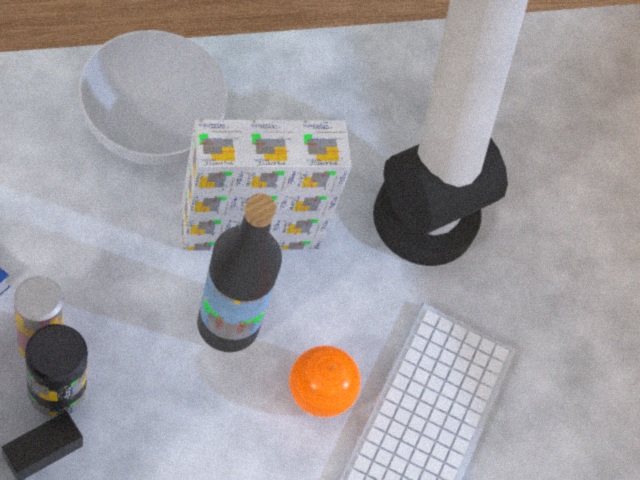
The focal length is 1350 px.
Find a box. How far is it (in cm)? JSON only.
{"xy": [42, 446], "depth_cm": 147.7}
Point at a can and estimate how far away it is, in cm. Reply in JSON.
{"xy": [36, 307], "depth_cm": 144.4}
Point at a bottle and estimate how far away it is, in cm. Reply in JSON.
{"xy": [240, 279], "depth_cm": 143.2}
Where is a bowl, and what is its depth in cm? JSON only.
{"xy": [150, 95], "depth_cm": 173.7}
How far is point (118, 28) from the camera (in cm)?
257.2
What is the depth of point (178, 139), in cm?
171.5
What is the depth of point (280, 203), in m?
1.564
